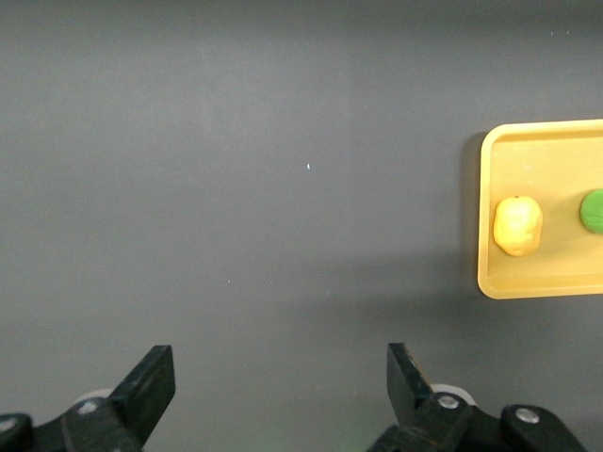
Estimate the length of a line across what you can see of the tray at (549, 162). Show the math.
Actual size ≈ 25.8 cm
Edges: (540, 123), (540, 296)
Size in pixels = 296 − 123 = 173 px
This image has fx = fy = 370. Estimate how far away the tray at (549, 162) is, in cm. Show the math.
Depth = focal length × actual size / size in pixels = 370 × 25.8 / 173 = 55.2 cm
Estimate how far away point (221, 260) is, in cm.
57.0
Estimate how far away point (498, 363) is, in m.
0.601
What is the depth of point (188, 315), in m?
0.584
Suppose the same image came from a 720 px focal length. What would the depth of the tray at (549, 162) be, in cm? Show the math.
Depth = focal length × actual size / size in pixels = 720 × 25.8 / 173 = 107.4 cm
